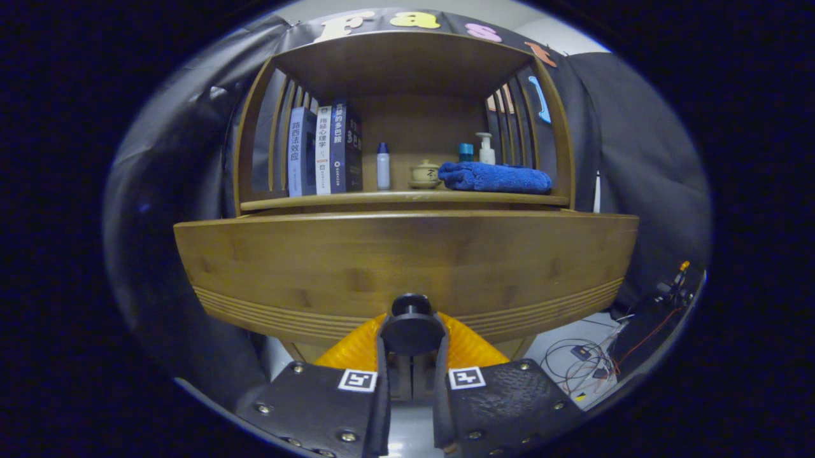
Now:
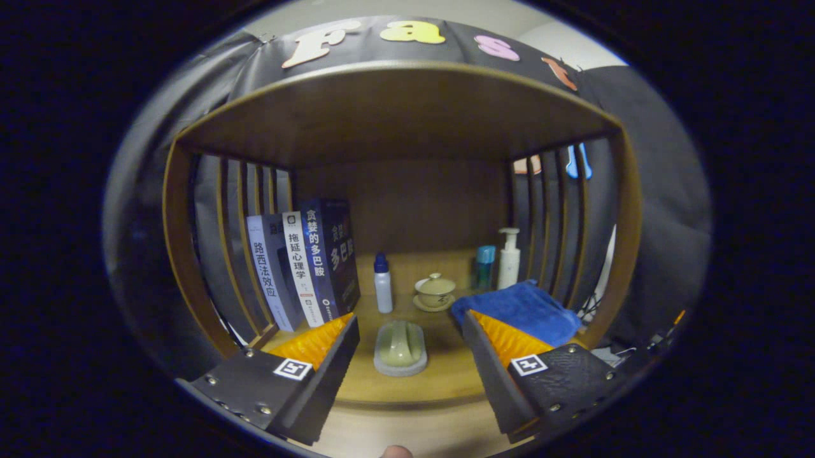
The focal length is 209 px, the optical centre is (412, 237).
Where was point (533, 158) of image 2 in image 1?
[497, 92]
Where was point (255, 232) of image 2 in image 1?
[297, 116]
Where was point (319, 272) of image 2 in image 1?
[338, 140]
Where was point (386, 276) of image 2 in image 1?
[386, 156]
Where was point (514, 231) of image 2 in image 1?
[488, 135]
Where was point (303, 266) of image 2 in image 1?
[325, 138]
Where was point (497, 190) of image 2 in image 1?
[475, 116]
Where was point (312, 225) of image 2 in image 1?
[339, 111]
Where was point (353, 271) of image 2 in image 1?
[359, 159]
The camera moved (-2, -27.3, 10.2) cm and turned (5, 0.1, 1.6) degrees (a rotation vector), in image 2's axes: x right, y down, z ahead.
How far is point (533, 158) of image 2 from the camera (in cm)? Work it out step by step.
Match in image 1: (497, 92)
Lens distortion: too large to triangulate
Depth by eye ≈ 35.9 cm
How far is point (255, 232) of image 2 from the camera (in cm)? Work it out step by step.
Match in image 1: (297, 116)
Lens distortion: too large to triangulate
Depth by eye ≈ 27.1 cm
